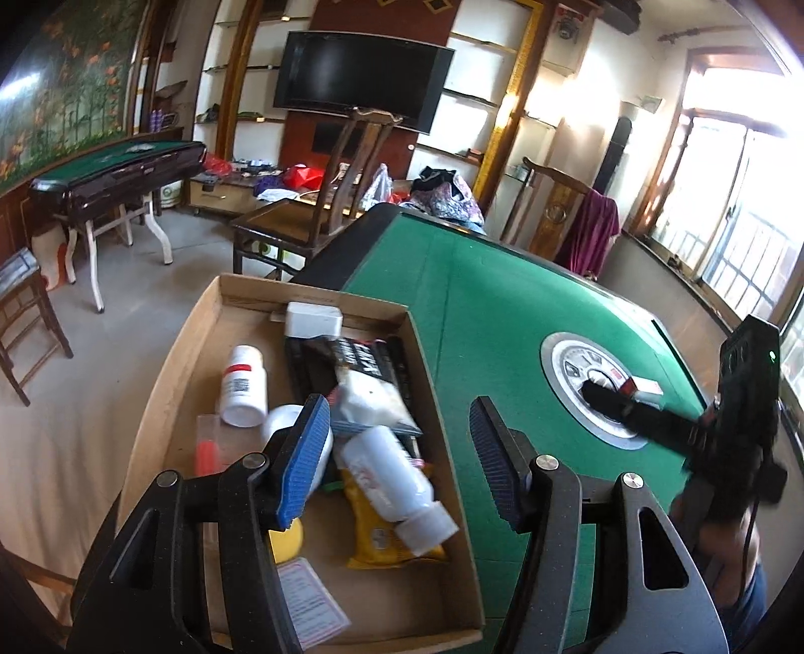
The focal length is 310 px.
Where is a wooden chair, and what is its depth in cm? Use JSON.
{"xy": [321, 200], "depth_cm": 93.4}
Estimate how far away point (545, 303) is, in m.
0.539
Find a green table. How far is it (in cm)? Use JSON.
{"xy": [493, 312], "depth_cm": 45.2}
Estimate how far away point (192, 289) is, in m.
1.397
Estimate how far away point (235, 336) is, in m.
0.260
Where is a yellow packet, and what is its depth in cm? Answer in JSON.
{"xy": [374, 536], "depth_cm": 15.1}
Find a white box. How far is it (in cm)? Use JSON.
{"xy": [314, 319], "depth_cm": 26.4}
